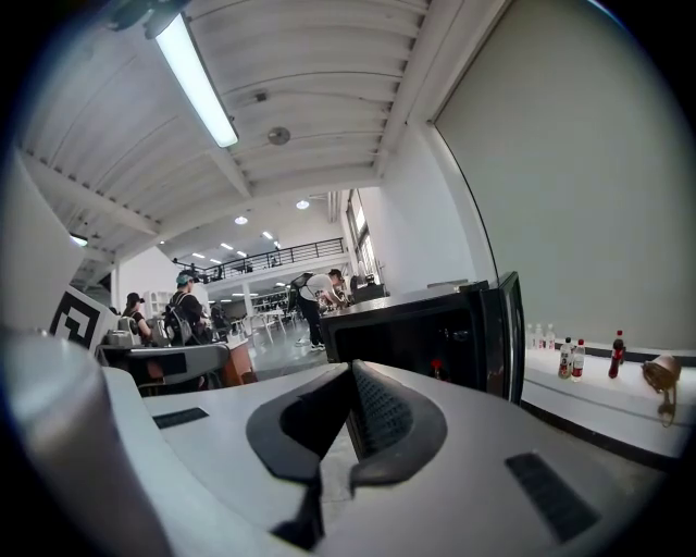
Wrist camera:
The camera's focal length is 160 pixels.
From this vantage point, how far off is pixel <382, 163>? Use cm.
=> It's 222 centimeters away.
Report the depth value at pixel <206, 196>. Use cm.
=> Its depth is about 201 centimeters.
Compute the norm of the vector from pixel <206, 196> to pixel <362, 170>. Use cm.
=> 265 centimeters or so.
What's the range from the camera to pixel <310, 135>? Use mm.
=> Pixel <310, 135> sits about 1674 millimeters away.
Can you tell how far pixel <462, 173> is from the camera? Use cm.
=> 124 centimeters from the camera.
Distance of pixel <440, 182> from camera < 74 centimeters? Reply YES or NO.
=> NO.
